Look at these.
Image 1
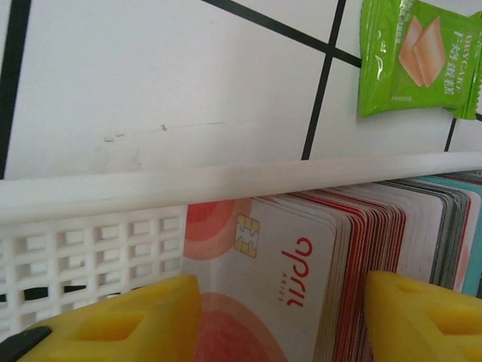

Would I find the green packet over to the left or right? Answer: Right
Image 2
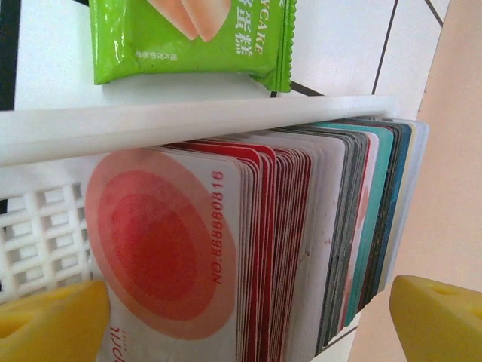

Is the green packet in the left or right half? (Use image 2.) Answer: Left
